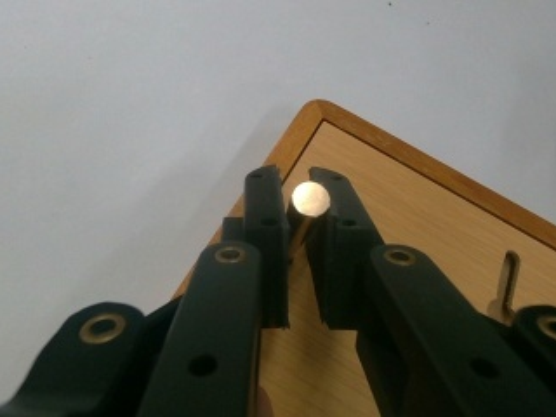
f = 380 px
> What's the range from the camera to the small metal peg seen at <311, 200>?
3.5 inches from the camera.
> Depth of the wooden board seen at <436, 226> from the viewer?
It's roughly 4.4 inches from the lens.
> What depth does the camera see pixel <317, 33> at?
It's roughly 7.3 inches from the lens.
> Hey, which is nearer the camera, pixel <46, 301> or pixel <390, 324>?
Pixel <390, 324> is nearer.
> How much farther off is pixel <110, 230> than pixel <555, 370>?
Pixel <110, 230> is 2.8 inches farther back.
